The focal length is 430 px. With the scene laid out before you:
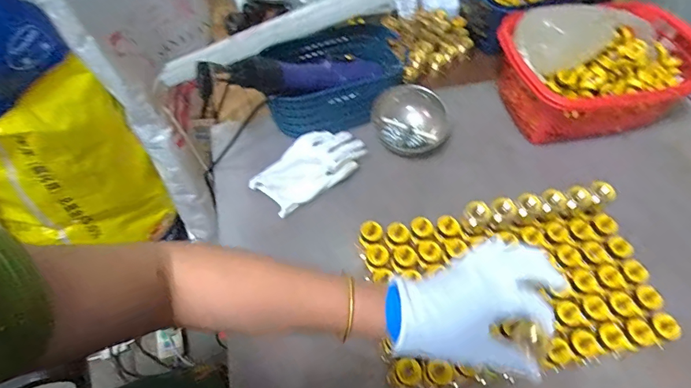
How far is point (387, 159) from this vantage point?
645 millimetres

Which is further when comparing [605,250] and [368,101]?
[368,101]

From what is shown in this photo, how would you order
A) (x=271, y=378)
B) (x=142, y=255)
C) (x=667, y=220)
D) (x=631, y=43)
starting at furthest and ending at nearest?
(x=667, y=220) → (x=631, y=43) → (x=271, y=378) → (x=142, y=255)

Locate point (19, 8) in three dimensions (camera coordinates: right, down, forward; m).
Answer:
(-0.528, -0.300, 0.695)

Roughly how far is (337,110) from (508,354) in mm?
419

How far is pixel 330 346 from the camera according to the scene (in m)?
0.469

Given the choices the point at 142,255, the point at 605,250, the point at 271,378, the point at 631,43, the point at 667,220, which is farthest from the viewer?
the point at 667,220

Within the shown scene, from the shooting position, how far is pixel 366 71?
638 mm

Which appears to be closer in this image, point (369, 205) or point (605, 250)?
point (605, 250)

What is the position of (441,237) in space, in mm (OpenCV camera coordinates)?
(118, 54, 528)

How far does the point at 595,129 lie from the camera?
0.620 meters

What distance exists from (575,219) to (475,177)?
0.174 meters

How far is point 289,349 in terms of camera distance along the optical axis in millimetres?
464

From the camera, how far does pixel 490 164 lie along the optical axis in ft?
2.210

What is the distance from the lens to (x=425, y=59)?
803 mm

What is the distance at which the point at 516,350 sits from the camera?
0.346m

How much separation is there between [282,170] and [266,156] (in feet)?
0.130

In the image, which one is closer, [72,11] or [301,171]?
[301,171]

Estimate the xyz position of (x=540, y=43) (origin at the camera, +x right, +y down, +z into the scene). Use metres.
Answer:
(0.262, -0.203, 0.578)

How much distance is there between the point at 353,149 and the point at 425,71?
10.69 inches

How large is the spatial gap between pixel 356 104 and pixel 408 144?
10.1cm

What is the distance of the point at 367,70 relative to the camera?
639mm

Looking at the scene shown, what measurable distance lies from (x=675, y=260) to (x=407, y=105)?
0.467m
